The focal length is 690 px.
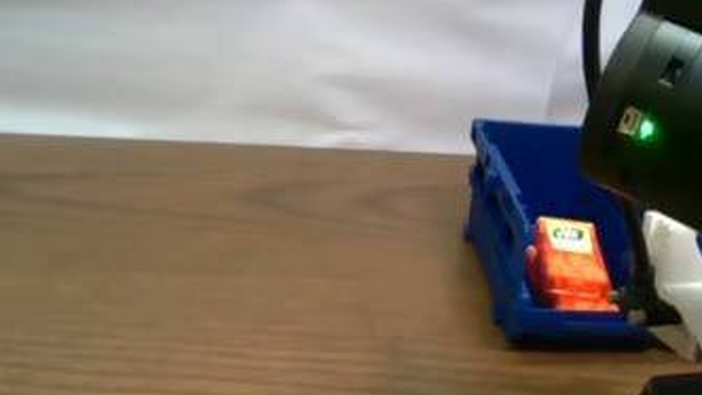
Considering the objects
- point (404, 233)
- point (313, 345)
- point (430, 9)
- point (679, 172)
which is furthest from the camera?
point (430, 9)

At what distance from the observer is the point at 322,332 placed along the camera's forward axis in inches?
15.47

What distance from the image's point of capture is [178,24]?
1.894 feet

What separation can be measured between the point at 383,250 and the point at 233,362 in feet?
0.492

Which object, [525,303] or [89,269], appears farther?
[89,269]

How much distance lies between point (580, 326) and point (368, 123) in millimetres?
307

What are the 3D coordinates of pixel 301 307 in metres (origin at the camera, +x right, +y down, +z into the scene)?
(-0.029, 0.067, 0.413)

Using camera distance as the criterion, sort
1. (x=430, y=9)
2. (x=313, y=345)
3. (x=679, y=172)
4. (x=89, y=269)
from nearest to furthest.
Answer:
(x=679, y=172) → (x=313, y=345) → (x=89, y=269) → (x=430, y=9)

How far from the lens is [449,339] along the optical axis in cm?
39.5

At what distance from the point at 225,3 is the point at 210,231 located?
198 mm

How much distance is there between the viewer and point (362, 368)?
368 millimetres

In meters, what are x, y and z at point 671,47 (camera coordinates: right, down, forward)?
(0.074, -0.035, 0.156)

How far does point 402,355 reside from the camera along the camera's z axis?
1.242 ft

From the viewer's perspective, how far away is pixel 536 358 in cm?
38.2

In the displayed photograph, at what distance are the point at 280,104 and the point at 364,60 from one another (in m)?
0.084

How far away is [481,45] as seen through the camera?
23.03 inches

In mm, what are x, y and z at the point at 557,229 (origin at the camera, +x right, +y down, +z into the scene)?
(127, 20, 413)

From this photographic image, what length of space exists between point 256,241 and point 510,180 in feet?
0.595

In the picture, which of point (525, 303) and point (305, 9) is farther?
point (305, 9)

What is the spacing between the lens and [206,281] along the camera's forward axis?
43.4cm

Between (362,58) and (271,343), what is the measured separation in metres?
0.293

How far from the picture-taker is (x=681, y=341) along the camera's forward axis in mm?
241
